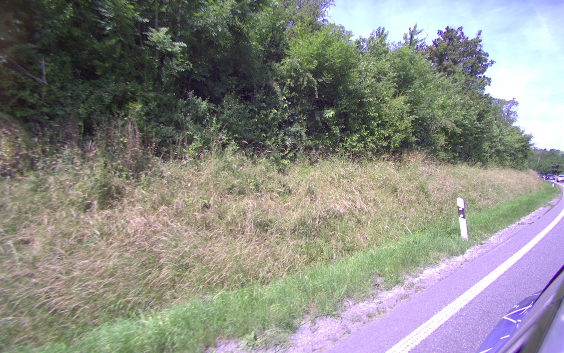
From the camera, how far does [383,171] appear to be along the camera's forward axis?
1067cm

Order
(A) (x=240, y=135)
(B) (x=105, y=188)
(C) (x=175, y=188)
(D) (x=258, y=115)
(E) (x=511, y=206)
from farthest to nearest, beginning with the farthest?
(E) (x=511, y=206) > (D) (x=258, y=115) > (A) (x=240, y=135) > (C) (x=175, y=188) > (B) (x=105, y=188)

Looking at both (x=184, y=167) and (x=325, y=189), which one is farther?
(x=325, y=189)

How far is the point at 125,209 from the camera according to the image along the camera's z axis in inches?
174

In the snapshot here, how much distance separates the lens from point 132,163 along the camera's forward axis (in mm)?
5816

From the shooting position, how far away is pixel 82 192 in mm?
4570

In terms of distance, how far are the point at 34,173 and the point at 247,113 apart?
5.14m

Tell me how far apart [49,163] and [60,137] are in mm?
855

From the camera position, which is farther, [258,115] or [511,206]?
[511,206]

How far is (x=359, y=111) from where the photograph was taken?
461 inches

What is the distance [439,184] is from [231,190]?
35.0 feet

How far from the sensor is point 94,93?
19.6ft

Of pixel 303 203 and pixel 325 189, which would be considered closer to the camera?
pixel 303 203

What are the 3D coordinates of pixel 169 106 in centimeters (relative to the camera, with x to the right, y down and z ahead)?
(-270, -158, 725)

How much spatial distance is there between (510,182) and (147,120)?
2450cm

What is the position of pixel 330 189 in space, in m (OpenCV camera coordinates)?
(1.38, 0.43, 7.77)

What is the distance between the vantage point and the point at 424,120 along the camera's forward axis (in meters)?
16.0

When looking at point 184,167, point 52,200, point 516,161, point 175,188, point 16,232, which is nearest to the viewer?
point 16,232

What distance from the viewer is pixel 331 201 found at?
7.48 metres

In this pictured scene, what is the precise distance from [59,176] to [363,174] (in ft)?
25.7

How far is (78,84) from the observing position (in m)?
5.68

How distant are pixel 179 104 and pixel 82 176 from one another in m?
3.09

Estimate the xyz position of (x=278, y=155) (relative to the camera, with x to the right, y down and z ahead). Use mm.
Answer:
(0, -536, 9000)
